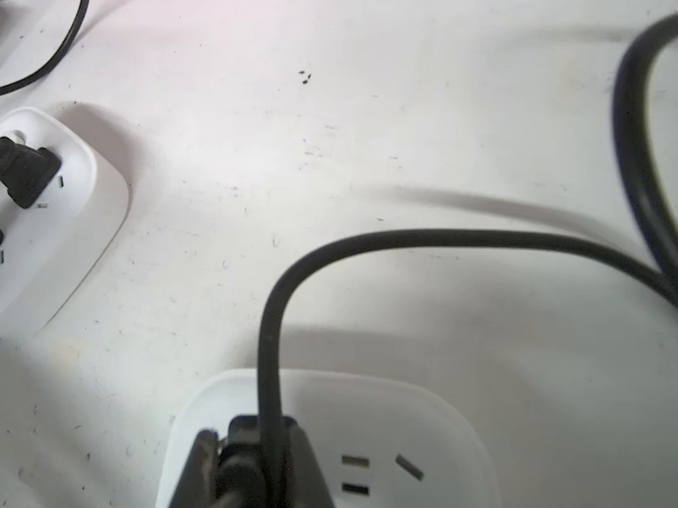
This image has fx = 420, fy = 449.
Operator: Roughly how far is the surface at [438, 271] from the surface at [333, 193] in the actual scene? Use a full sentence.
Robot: As the crow flies, the surface at [438, 271] to the surface at [333, 193] is 5.0 cm.
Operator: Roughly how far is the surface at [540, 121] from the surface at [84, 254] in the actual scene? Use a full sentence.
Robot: As the crow flies, the surface at [540, 121] to the surface at [84, 254] is 20.1 cm.
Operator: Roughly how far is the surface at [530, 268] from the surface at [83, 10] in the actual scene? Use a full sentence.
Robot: As the crow flies, the surface at [530, 268] to the surface at [83, 10] is 27.7 cm.
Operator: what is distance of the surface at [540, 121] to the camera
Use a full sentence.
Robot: The range from the camera to the surface at [540, 121] is 18.1 cm.
